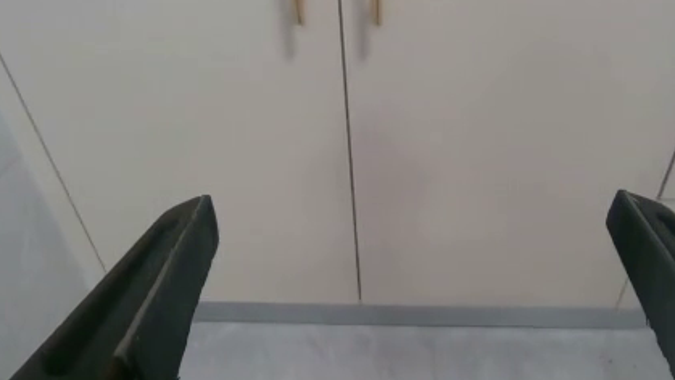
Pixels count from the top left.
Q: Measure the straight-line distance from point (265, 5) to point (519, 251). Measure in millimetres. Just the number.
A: 486
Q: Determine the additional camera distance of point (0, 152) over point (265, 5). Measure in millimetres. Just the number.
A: 99
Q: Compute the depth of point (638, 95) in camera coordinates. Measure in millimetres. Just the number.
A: 602
